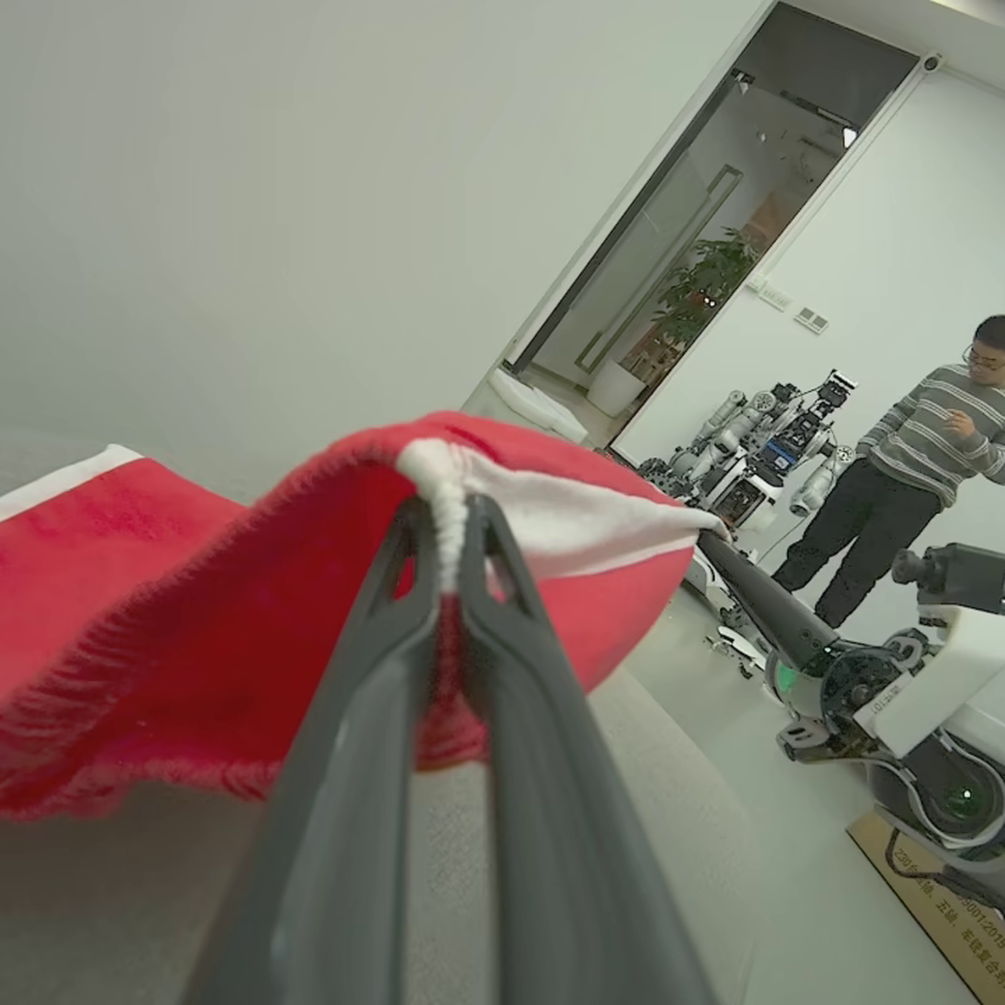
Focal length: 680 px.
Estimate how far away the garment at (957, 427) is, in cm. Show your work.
True span ≈ 39.3 cm
Endpoints: (923, 488), (981, 386)
Span in the image = √((981 - 923)² + (488 - 386)²) = 117 px
Depth = focal length × true span / span in the image = 680 × 39.3 / 117 = 228.4 cm
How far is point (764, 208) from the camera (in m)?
3.594
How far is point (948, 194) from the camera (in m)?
2.729
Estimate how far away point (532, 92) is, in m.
0.853
